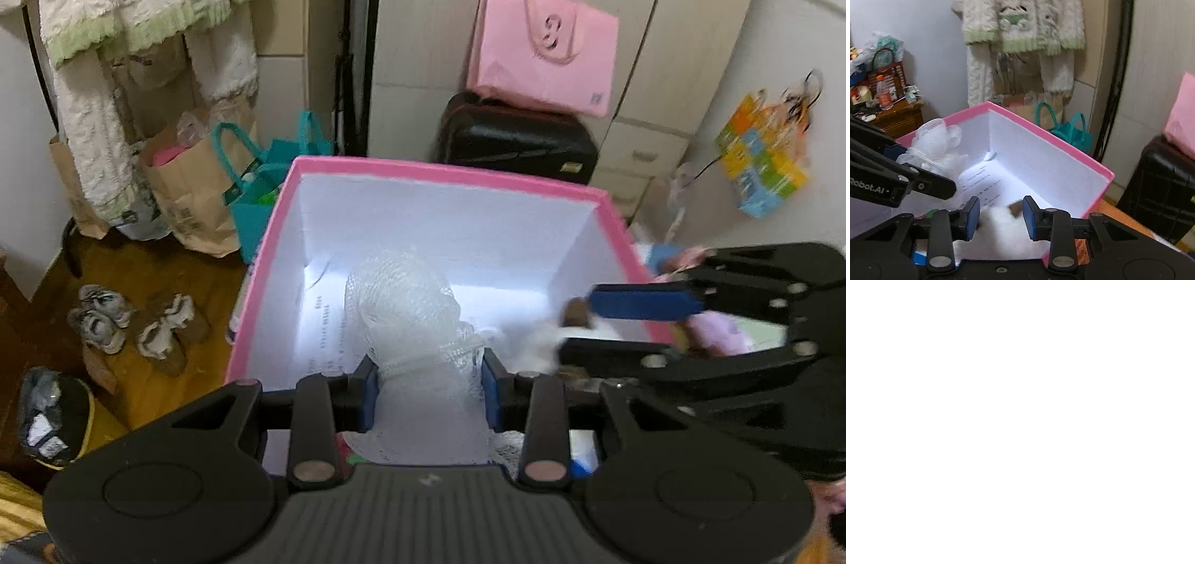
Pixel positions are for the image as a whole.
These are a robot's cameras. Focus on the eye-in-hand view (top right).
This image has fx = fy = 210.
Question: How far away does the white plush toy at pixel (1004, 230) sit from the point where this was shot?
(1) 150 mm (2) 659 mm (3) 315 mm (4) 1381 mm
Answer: 1

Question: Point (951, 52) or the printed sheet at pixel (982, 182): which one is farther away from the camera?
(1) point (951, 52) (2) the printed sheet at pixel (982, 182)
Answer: 1

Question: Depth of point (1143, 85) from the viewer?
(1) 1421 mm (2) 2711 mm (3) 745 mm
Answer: 3

